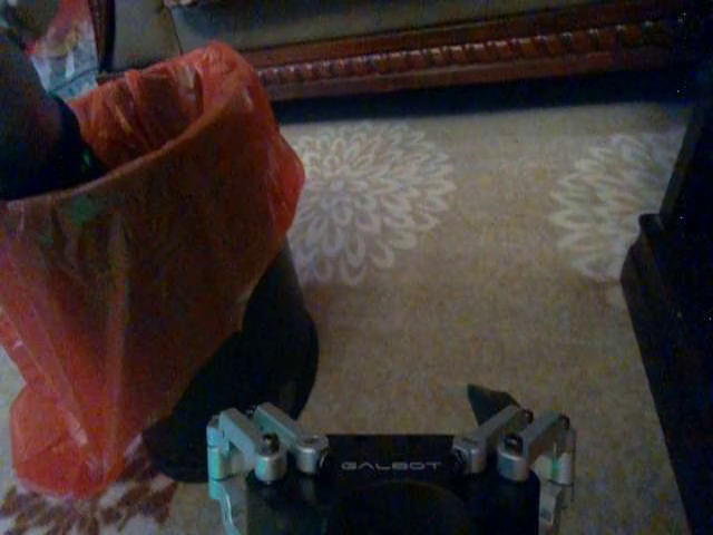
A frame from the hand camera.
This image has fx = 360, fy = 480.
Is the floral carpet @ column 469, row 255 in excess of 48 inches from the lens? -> No
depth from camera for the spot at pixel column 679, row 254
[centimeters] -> 36.1 centimeters
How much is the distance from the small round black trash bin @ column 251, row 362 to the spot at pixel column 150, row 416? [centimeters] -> 9.2 centimeters
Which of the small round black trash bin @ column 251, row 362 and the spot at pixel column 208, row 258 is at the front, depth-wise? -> The spot at pixel column 208, row 258
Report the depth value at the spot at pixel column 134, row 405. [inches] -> 11.9 inches
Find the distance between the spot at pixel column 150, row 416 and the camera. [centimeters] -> 31.6 centimeters
